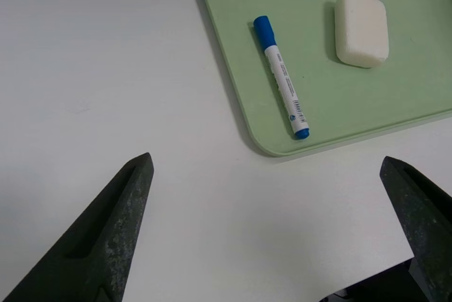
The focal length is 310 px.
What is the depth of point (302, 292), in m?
0.294
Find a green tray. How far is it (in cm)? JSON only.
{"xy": [436, 79], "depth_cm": 40.4}
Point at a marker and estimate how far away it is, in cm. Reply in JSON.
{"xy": [262, 25], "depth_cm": 33.7}
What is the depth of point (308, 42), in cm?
36.6
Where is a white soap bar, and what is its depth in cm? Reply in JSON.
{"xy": [362, 30], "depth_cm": 35.6}
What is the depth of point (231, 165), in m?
0.307
